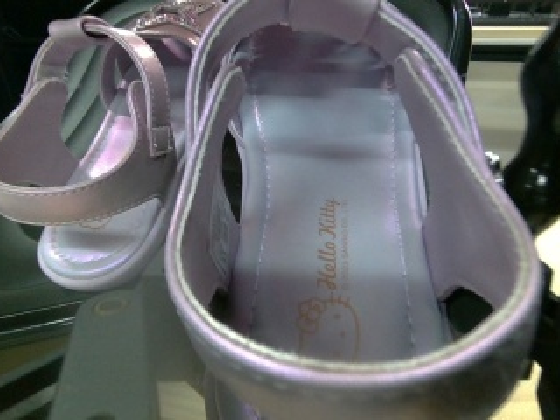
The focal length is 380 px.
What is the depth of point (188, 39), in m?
0.192
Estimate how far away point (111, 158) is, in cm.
18.8
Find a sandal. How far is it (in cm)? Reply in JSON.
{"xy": [98, 196], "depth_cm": 12.8}
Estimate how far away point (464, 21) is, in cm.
22.8
